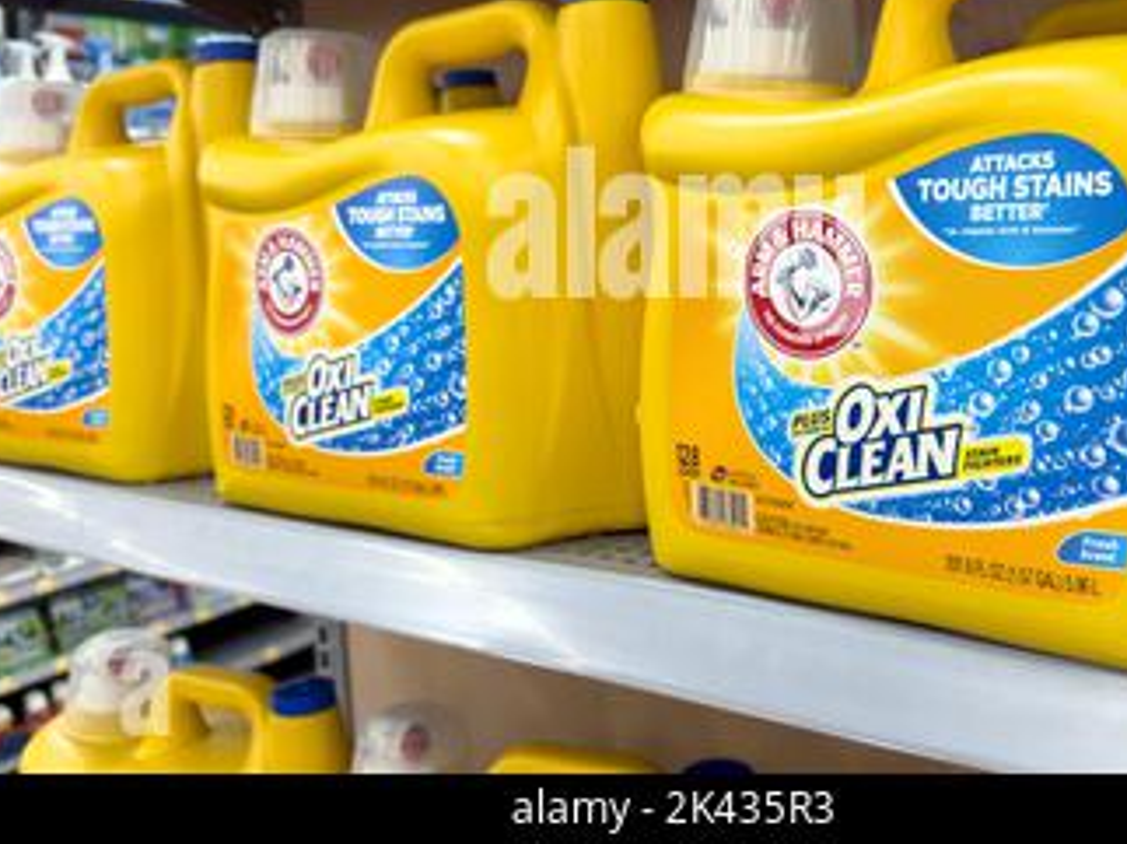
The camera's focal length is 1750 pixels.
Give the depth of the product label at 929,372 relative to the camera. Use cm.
Roughly 67 cm from the viewpoint.
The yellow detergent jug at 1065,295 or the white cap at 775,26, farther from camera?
The farther one is the white cap.
